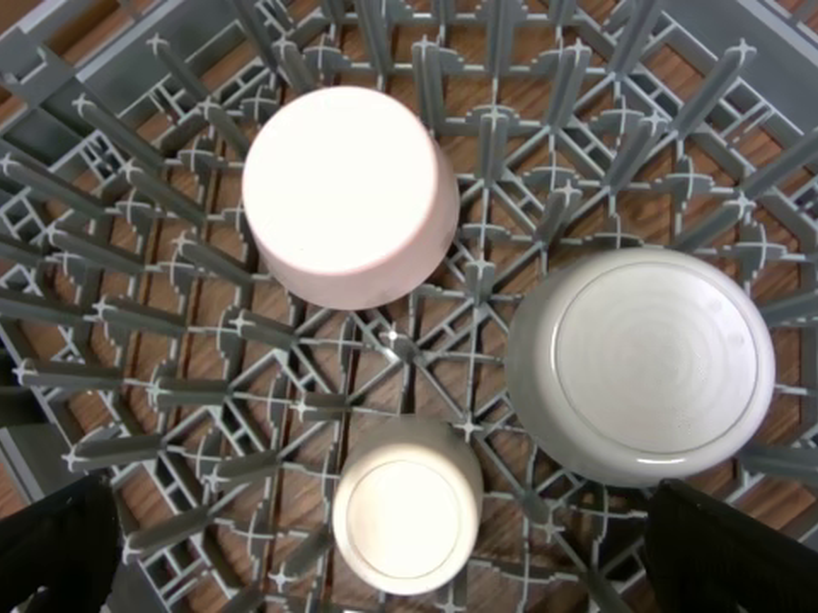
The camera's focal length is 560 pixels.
The small cup — how far ahead of the fingertips along the approach axis, in m? Leave out the unit.

0.090

Which sits nearest the claw tips: the bowl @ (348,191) or the rack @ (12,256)?

bowl

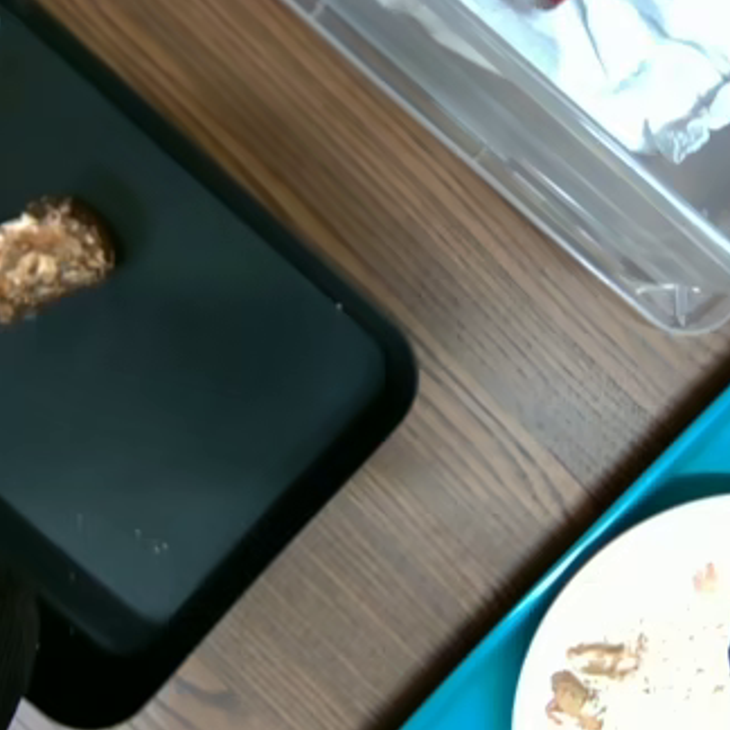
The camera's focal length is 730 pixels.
The black tray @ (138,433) — how far ahead of the fingertips along the approach axis, in m? Leave out the unit.

0.179

